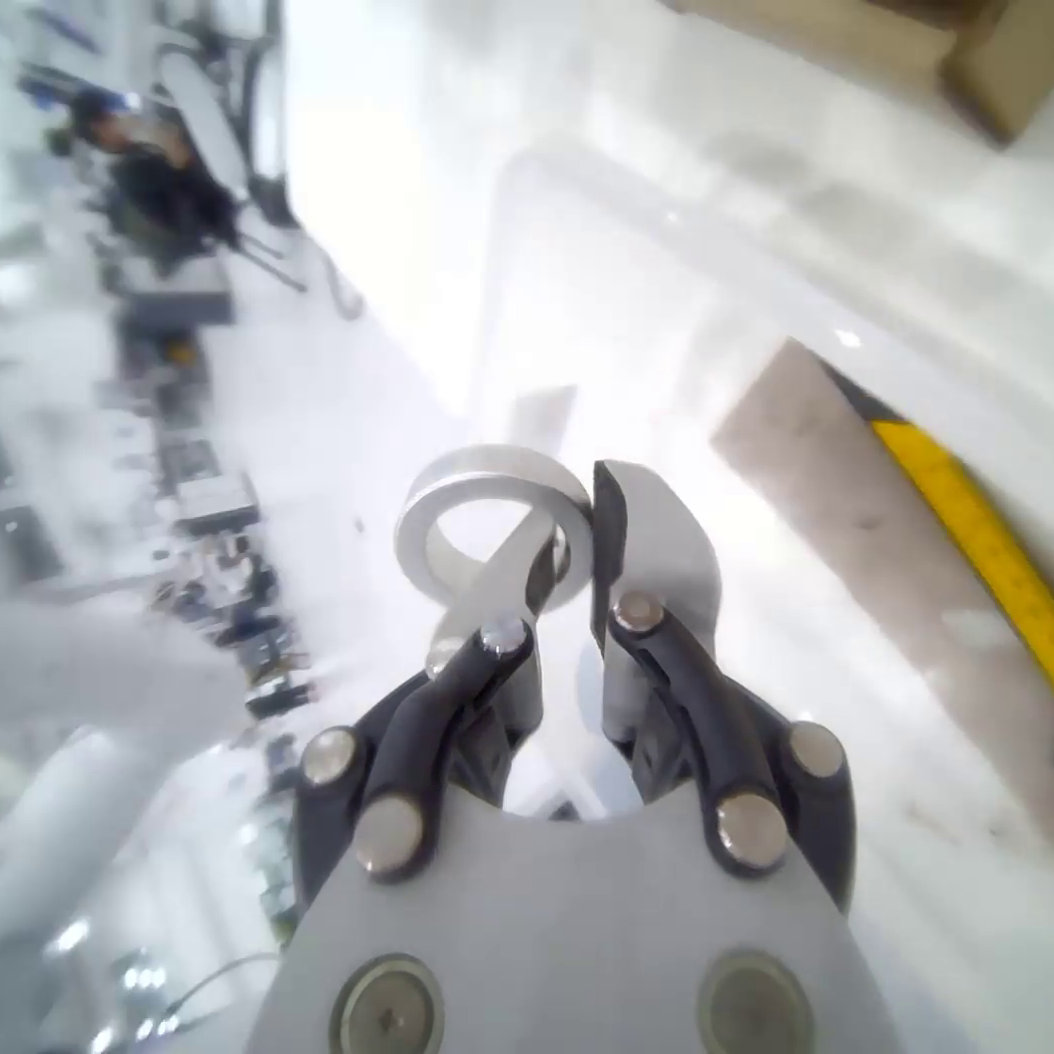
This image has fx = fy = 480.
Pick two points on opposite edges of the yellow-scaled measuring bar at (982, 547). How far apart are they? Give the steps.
Actual size ≈ 1.3 cm
Opposite edges: (967, 558), (1008, 530)
Size in pixels = sqrt((1008 - 967)^2 + (558 - 530)^2) = 50 px
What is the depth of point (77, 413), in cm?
294.5
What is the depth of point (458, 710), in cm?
7.6
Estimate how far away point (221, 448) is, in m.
3.579
